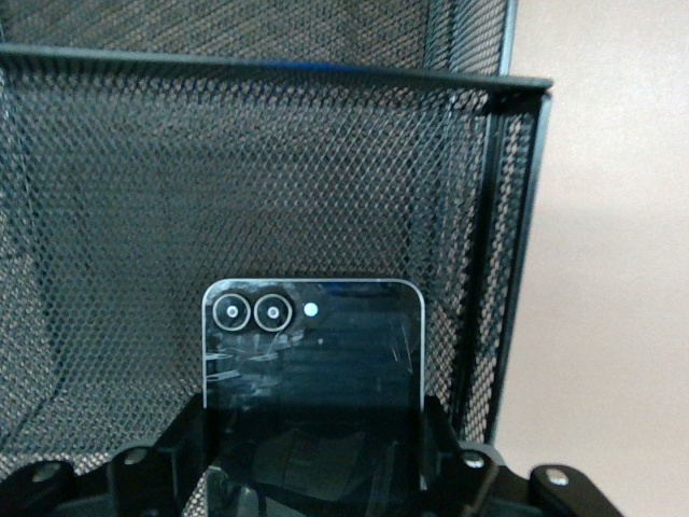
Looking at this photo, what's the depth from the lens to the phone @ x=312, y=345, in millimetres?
136mm.
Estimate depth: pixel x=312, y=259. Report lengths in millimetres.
270mm.
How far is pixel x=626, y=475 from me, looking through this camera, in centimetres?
34cm.
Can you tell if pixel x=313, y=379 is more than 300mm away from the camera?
No.
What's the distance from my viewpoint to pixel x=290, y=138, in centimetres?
25cm.
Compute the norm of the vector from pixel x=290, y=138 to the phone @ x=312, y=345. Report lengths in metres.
0.15m.
